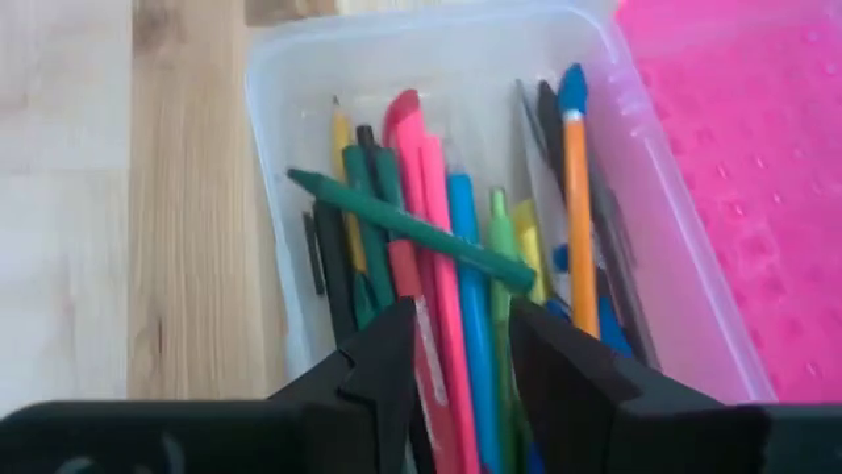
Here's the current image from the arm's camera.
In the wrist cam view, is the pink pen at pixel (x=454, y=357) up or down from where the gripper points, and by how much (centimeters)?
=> down: 2.6
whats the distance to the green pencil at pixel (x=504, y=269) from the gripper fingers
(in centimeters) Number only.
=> 3.3
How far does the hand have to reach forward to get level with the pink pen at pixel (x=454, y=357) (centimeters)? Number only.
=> 1.7
